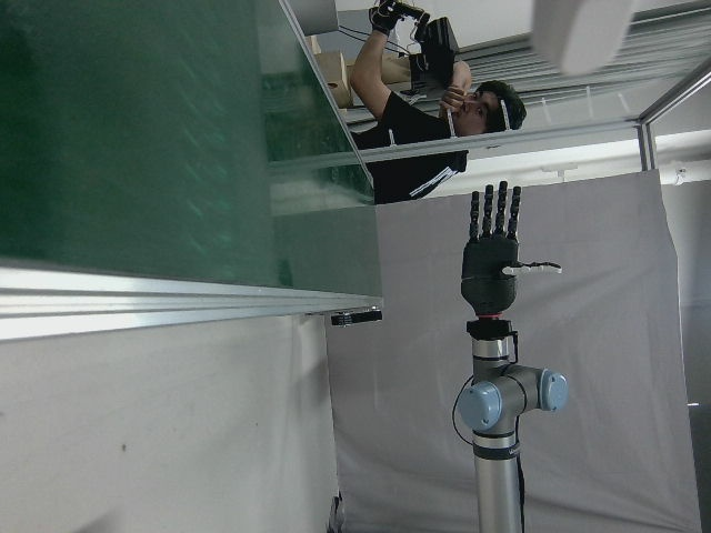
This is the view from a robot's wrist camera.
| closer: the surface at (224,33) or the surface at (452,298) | surface at (224,33) |
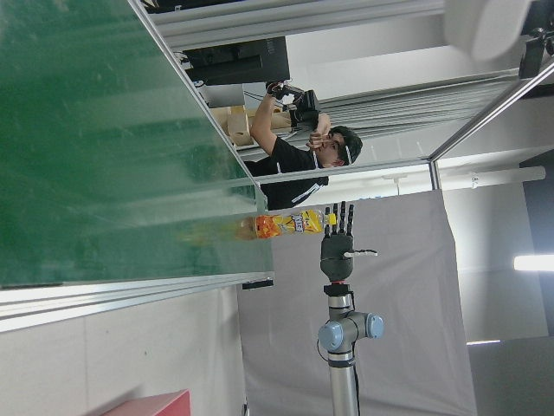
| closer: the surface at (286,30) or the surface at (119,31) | surface at (119,31) |
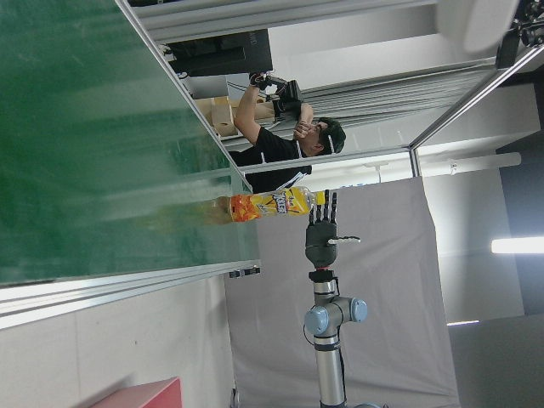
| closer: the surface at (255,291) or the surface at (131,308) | surface at (131,308) |
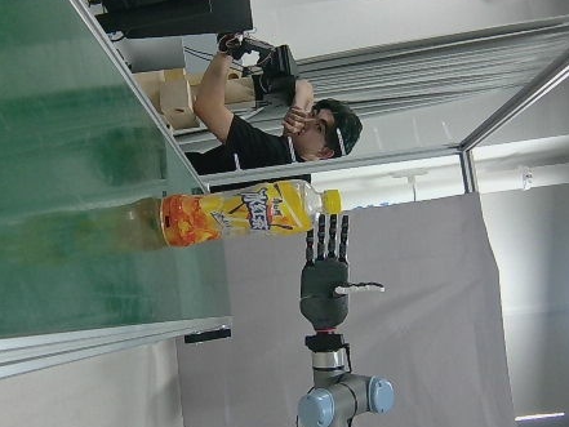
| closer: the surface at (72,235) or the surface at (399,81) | surface at (72,235) |
